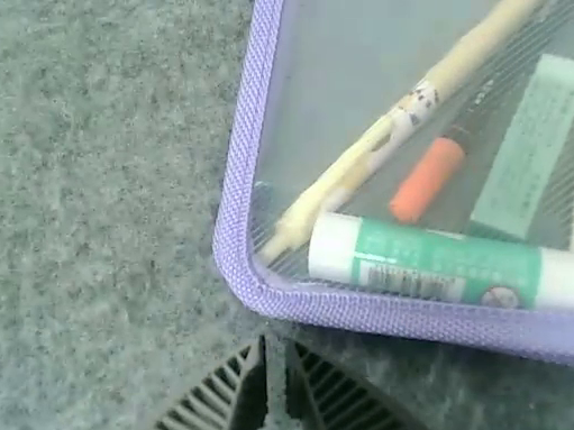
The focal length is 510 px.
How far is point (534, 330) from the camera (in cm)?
13.1
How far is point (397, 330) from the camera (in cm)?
13.7
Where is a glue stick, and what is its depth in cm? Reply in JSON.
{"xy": [377, 255], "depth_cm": 14.5}
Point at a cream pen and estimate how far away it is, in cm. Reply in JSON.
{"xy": [370, 152], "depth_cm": 16.7}
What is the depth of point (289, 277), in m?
0.156
